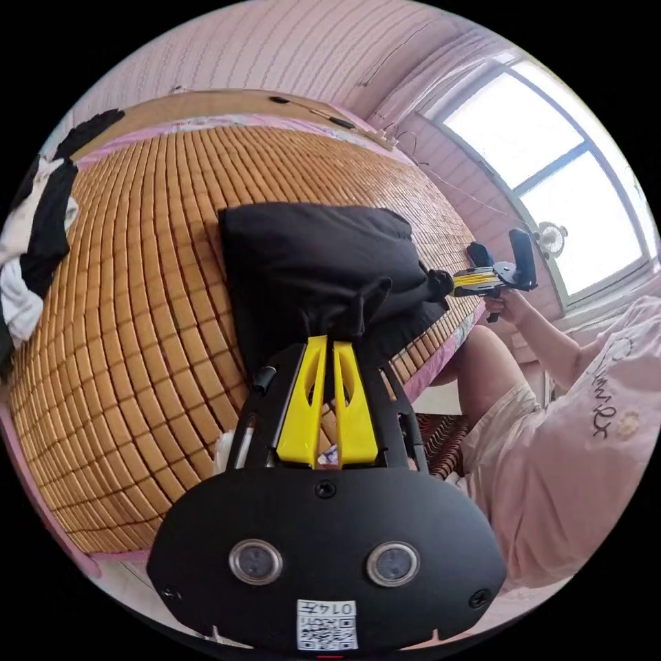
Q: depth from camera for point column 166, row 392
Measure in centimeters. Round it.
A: The camera is separated from point column 166, row 392 by 15 centimeters.
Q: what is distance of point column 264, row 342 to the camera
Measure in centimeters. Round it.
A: Along the camera's viewing axis, point column 264, row 342 is 21 centimeters out.
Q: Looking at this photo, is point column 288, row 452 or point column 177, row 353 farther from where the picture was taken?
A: As for point column 288, row 452 and point column 177, row 353, the farther away is point column 177, row 353.
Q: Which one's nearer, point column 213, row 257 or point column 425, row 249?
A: Between point column 213, row 257 and point column 425, row 249, the one closer to the camera is point column 213, row 257.
